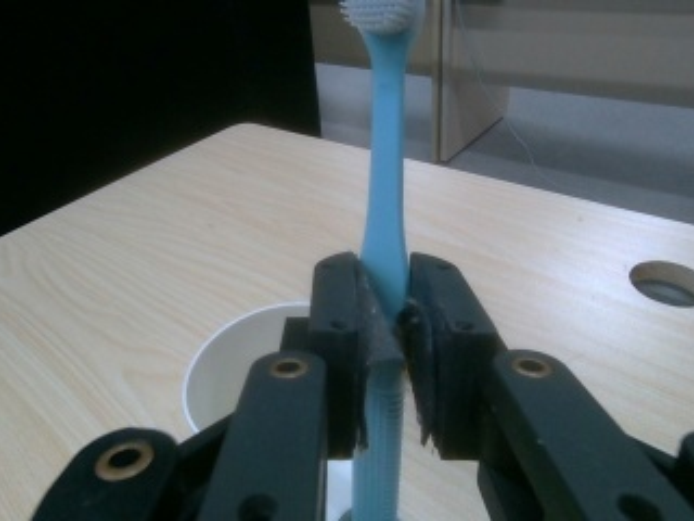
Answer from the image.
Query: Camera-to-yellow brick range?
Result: no yellow brick visible
Query: What's the z-distance of the blue toothbrush from the camera?
Result: 9.9 centimetres
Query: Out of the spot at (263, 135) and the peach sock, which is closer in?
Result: not in view
